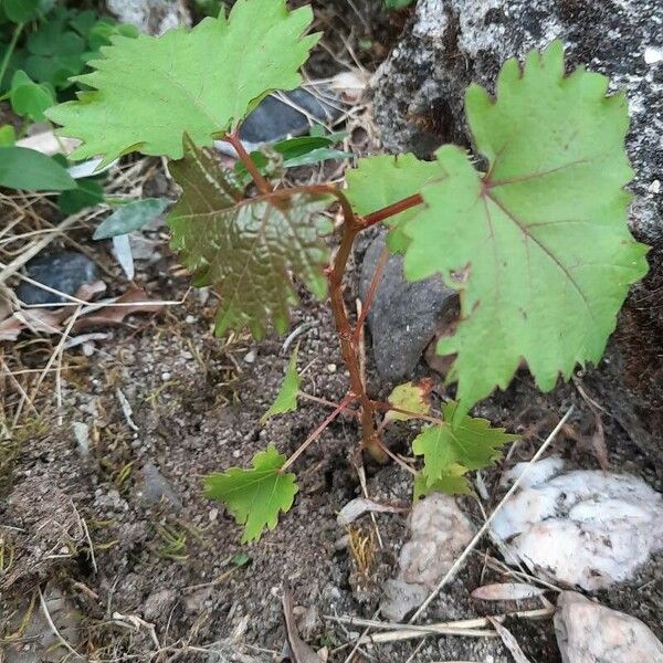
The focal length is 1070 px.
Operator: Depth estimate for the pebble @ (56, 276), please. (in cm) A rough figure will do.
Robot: 51 cm.
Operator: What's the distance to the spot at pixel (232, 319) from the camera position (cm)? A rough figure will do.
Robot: 35 cm.
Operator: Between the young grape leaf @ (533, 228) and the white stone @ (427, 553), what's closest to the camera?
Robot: The young grape leaf.
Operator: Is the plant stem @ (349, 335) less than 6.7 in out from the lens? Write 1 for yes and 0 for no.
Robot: 0
